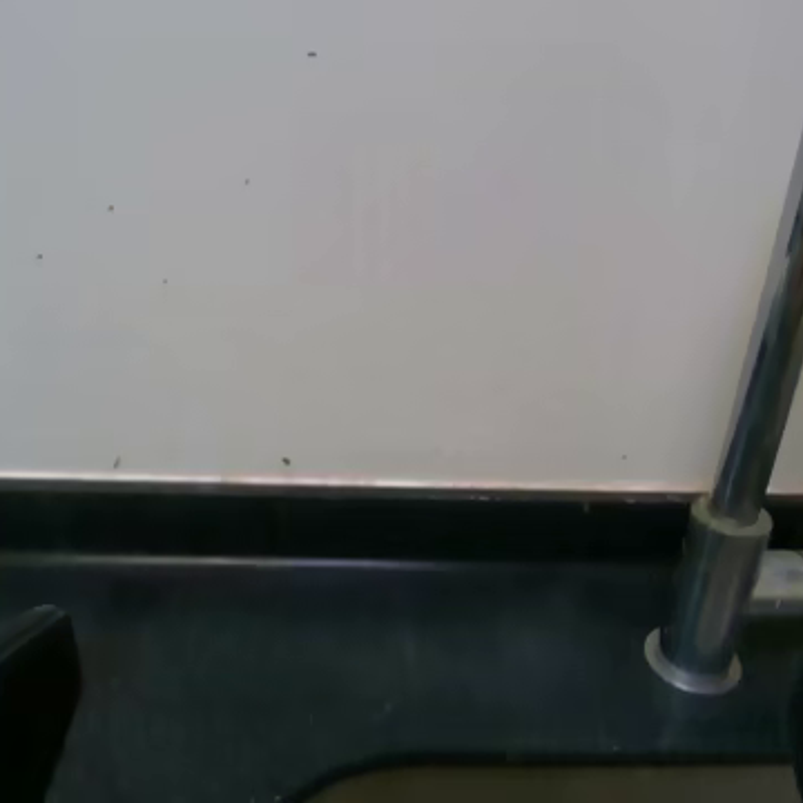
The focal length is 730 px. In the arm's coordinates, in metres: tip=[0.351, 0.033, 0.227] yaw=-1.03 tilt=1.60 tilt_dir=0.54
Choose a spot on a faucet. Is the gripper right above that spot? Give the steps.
Faucet: at (770, 382)
Spot straight below the gripper: below the image
Gap right in the image ≈ 0.138 m
Gap up in the image ≈ 0.211 m
Image right, in the arm's axes = (cos(yaw), sin(yaw)) = (cos(-1.03), sin(-1.03)) = (0.515, -0.857)
Image up, in the arm's axes = (-sin(yaw), cos(yaw)) = (0.857, 0.515)
Move = gap right × image right + gap up × image up = 0.138 × (0.515, -0.857) + 0.211 × (0.857, 0.515) = (0.252, -0.010) m
Target = tip + move = (0.351, 0.033) + (0.252, -0.010) = (0.603, 0.023) m
Length of the move = √(0.252² + (-0.010)²) = 0.252 m
Lined up (within 0.02 m)? 0.252 ≥ 0.02, so no
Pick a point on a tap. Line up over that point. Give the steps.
Tap: at (788, 313)
Spot straight below the gripper: below the image
Gap right in the image ≈ 0.140 m
Gap up in the image ≈ 0.212 m
Image right, in the arm's axes = (cos(yaw), sin(yaw)) = (cos(-1.03), sin(-1.03)) = (0.515, -0.857)
Image up, in the arm's axes = (-sin(yaw), cos(yaw)) = (0.857, 0.515)
Move = gap right × image right + gap up × image up = 0.140 × (0.515, -0.857) + 0.212 × (0.857, 0.515) = (0.254, -0.011) m
Target = tip + move = (0.351, 0.033) + (0.254, -0.011) = (0.605, 0.022) m
Length of the move = √(0.254² + (-0.011)²) = 0.254 m
Lined up before moving (within 0.02 m)? 0.254 ≥ 0.02, so no
